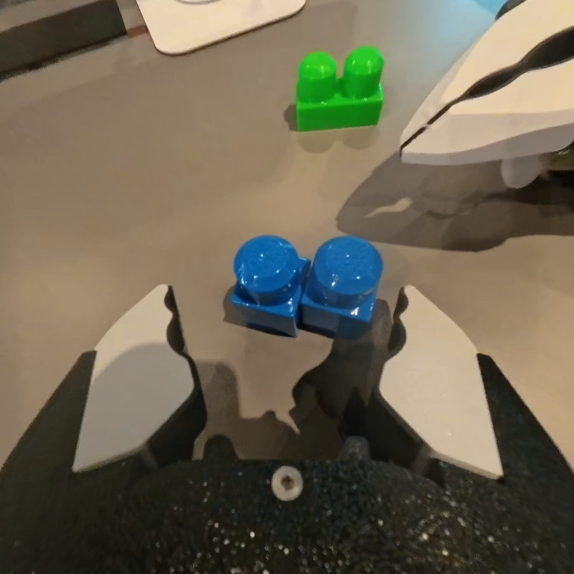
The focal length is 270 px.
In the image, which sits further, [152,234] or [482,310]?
[152,234]

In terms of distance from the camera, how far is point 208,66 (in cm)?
26.9

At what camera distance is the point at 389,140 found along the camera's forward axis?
0.682ft

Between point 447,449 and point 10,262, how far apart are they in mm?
274

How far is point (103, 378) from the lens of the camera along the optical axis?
73 mm

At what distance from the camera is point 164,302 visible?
0.345 ft

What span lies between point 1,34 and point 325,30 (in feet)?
1.293

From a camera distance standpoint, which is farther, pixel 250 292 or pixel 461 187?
pixel 461 187

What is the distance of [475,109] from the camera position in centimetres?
10.4

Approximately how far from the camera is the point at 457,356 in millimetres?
83

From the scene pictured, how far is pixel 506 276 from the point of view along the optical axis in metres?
0.156

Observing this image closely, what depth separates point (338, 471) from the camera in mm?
50

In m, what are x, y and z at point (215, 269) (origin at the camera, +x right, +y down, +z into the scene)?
(-0.047, -0.011, 0.174)

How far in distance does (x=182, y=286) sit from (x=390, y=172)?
16.5 centimetres

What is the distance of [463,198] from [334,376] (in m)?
0.146

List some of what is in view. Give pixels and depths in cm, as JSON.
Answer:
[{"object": "green two-stud block", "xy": [339, 91], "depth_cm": 20.6}, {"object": "white flat board", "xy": [221, 13], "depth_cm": 30.1}]

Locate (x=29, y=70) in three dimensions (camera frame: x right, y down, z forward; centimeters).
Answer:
(-28.4, -23.8, 30.0)

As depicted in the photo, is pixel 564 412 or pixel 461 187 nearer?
pixel 564 412
